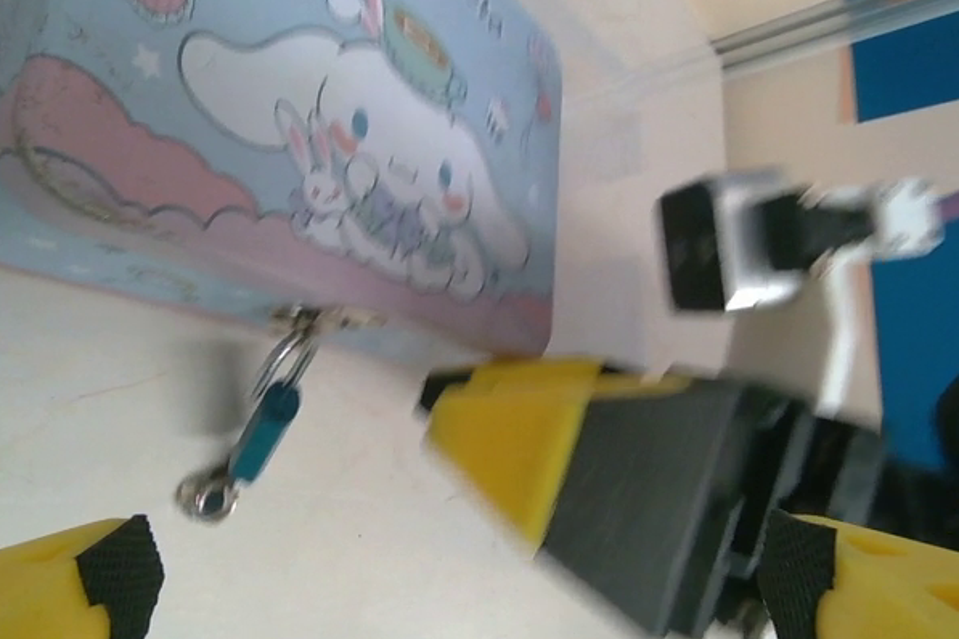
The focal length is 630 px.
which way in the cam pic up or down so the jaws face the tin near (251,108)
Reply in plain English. Up, in the camera frame.
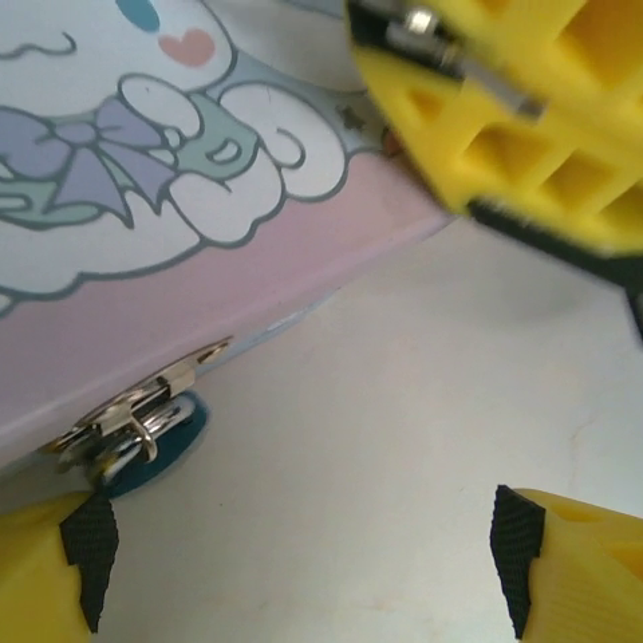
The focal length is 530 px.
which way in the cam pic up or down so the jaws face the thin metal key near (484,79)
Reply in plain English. Up, in the camera frame.
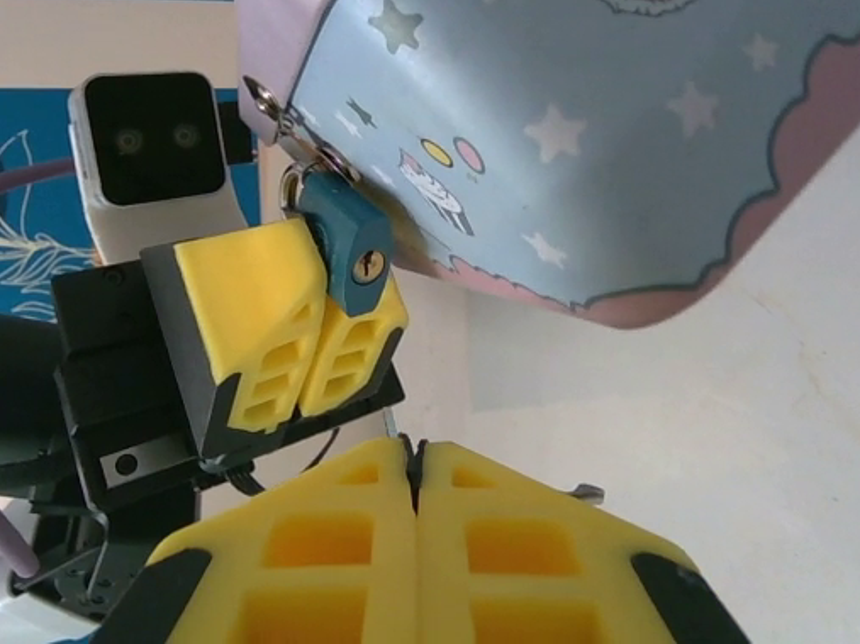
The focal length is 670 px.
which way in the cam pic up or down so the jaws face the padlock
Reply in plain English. Up, in the camera frame.
